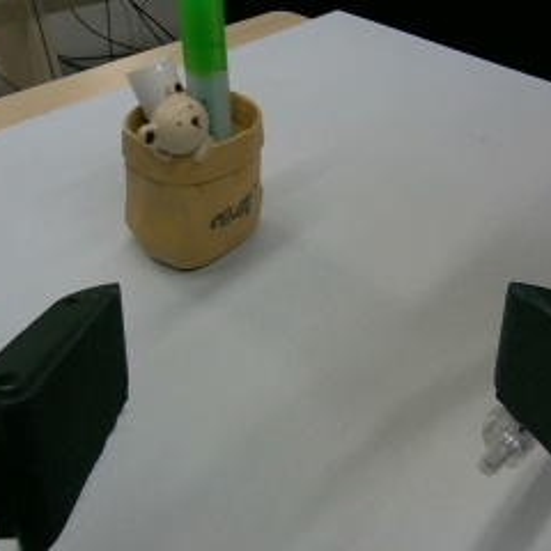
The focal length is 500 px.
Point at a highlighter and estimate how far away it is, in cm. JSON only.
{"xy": [200, 65], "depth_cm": 27.3}
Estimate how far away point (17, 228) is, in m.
0.32
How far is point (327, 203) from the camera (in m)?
0.35
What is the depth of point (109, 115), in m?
0.42
